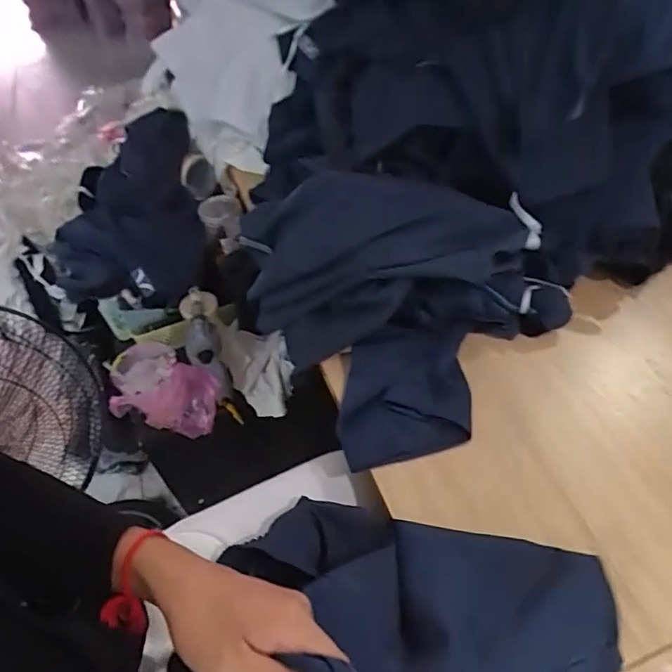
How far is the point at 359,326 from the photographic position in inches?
28.11

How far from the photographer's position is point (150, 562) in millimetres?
378

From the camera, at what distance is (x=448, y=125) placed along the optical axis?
2.288 ft

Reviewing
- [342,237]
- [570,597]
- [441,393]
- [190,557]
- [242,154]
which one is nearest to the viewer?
[190,557]

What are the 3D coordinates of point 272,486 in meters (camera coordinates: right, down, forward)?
(-0.079, 0.186, 0.653)

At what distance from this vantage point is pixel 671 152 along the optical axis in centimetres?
71.6

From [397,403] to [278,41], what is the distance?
2.181 feet

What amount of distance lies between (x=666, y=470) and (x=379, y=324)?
1.189 ft

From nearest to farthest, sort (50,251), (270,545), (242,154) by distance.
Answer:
(270,545)
(242,154)
(50,251)

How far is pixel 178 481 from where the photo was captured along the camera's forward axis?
114.8cm

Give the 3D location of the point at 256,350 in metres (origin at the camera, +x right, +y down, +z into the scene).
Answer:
(-0.176, 0.032, 1.171)

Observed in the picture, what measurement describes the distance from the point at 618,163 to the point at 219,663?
711 mm

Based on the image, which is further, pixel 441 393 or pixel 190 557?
pixel 441 393

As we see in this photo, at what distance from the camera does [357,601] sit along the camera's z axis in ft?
1.592

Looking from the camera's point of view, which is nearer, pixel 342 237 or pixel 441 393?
pixel 441 393

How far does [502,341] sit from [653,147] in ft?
1.077

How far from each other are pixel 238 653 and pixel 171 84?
3.718ft

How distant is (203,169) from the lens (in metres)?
1.253

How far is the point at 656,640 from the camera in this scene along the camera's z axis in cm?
47.8

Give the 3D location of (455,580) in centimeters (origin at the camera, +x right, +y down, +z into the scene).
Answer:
(11.1, 22.7, 48.9)

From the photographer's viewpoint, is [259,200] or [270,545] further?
[259,200]

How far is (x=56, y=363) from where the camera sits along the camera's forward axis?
1.408 meters

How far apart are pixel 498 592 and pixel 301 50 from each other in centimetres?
84.9
